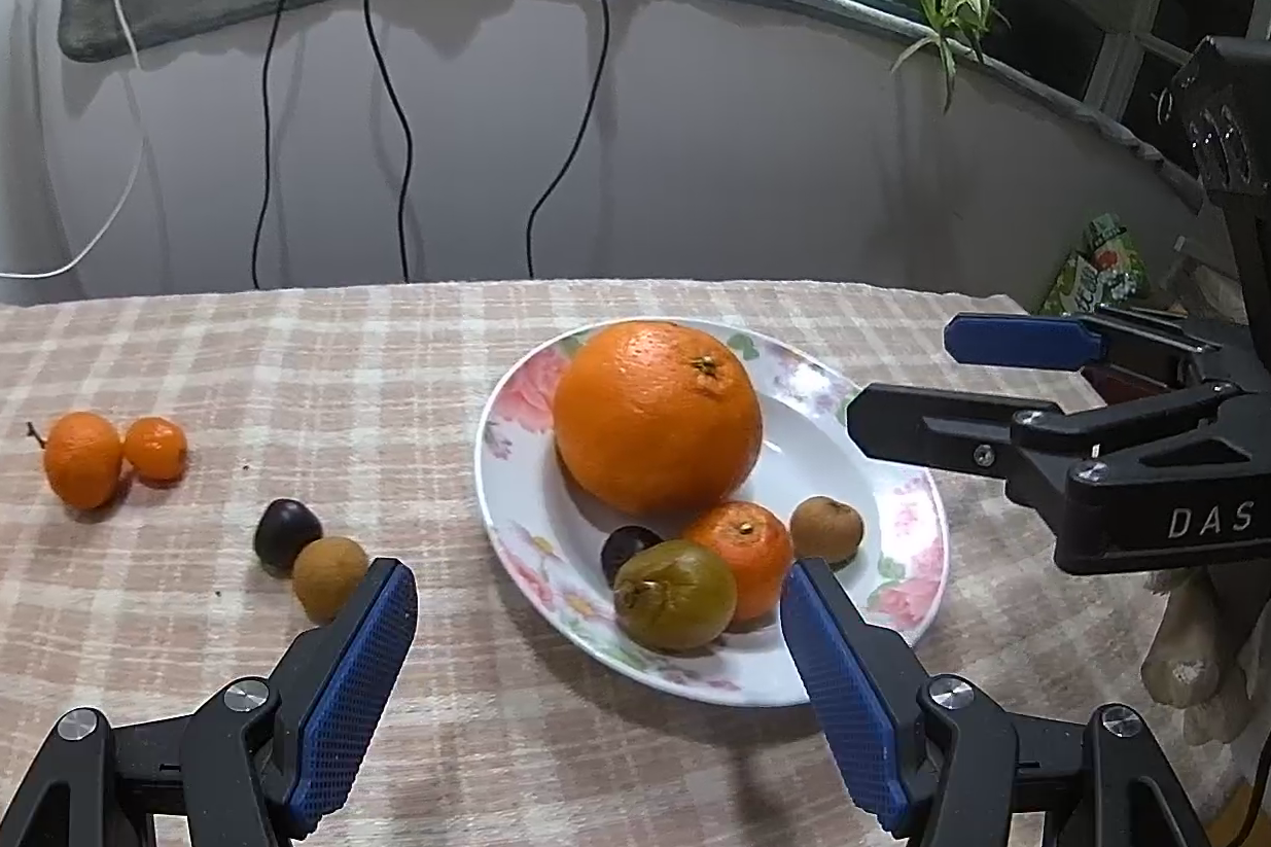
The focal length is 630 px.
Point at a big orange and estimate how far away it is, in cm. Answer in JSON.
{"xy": [654, 402], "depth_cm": 19.6}
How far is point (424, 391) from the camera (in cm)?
27.0
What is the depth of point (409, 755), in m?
0.154
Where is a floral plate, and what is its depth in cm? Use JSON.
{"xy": [545, 528], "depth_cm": 20.0}
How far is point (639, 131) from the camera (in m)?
0.485
